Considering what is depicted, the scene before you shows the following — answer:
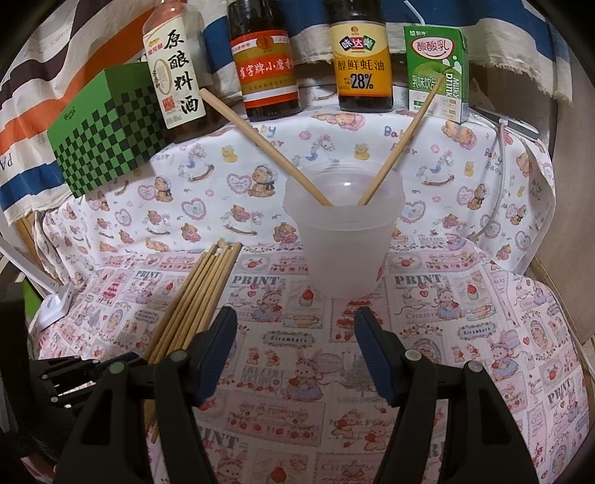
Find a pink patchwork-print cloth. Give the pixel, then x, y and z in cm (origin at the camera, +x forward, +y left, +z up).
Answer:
(298, 372), at (16.0, -0.1, -9.5)

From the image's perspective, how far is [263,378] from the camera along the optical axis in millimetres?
160

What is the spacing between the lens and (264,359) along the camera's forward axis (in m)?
0.173

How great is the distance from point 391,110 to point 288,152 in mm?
119

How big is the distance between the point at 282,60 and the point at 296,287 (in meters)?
0.236

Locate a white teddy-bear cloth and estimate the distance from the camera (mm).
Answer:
(208, 175), 230 mm

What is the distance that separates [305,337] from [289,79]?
0.825 feet

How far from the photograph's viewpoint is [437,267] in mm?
217

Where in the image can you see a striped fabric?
[45, 93]

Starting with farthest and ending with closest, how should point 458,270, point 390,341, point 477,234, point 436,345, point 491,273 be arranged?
point 477,234, point 458,270, point 491,273, point 436,345, point 390,341

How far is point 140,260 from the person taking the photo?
0.308 metres

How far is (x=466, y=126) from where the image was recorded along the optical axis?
0.526 feet

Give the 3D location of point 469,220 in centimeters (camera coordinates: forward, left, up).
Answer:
(23.2, -22.6, 4.0)

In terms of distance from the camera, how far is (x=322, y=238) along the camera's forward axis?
0.523 feet

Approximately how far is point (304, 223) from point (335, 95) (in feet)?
0.694

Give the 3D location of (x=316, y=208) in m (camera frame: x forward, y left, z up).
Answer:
(0.146, -0.013, 0.028)

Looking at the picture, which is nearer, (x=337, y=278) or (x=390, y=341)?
(x=390, y=341)

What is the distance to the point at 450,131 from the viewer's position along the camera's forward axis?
167 mm

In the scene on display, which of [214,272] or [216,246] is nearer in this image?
[214,272]

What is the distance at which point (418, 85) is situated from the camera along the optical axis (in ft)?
0.551
